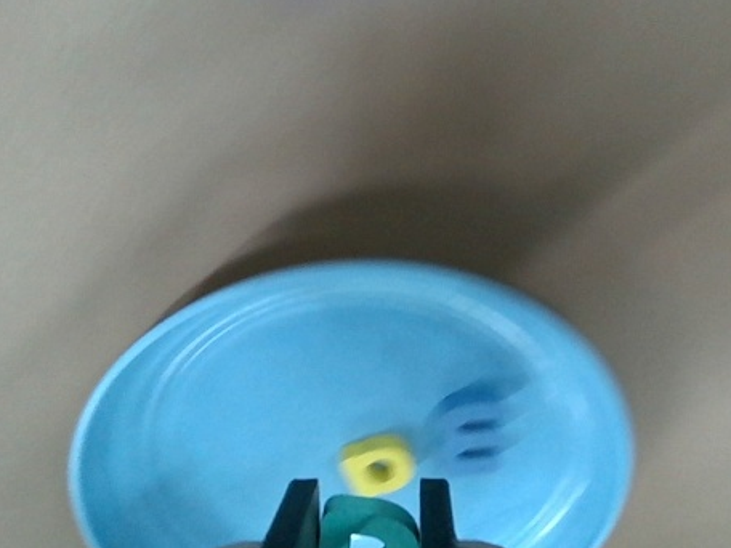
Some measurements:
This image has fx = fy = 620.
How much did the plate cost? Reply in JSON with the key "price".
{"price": "can't tell from the photo"}

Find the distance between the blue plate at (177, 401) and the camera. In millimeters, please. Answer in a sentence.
The blue plate at (177, 401) has a depth from the camera of 218 mm.

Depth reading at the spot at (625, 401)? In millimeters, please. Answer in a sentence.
From the lens, the spot at (625, 401) is about 236 mm away.

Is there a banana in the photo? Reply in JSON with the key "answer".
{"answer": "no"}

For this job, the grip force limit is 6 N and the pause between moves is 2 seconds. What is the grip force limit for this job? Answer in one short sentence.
The grip force limit is 6 N.

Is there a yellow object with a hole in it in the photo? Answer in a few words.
Yes, there is one.

